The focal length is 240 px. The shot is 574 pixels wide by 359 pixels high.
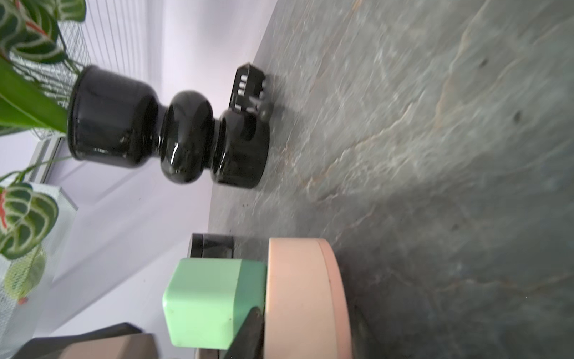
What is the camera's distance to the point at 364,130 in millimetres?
136

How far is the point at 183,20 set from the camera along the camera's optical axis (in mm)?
448

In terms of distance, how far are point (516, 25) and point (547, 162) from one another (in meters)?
0.044

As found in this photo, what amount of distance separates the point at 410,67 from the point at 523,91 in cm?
5.1

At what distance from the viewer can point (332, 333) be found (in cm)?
7.2

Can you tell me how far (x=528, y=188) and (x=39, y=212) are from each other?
1.151ft

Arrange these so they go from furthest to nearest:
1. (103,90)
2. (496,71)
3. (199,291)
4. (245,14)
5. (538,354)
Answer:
(245,14) → (103,90) → (199,291) → (496,71) → (538,354)

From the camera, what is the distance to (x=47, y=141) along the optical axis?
0.648m

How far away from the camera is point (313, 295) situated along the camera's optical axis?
81 millimetres

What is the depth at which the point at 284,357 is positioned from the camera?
2.71 inches

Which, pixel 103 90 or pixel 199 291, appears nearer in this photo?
pixel 199 291

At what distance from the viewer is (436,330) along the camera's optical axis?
82mm

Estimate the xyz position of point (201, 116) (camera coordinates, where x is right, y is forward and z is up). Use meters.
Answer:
(-0.093, 0.271, 0.063)

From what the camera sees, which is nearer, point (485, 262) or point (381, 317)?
point (485, 262)

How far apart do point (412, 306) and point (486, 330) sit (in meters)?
0.026

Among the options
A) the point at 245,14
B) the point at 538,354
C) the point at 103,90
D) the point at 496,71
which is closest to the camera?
the point at 538,354

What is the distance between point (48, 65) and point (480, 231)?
356mm

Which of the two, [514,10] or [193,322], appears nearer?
[514,10]

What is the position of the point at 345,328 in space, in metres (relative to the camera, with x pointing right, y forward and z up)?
(0.019, 0.074, -0.044)

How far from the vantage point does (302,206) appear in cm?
18.8

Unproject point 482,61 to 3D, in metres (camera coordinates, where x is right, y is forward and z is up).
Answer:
(0.070, 0.083, 0.039)

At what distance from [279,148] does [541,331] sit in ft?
0.729

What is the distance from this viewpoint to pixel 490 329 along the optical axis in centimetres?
6.8
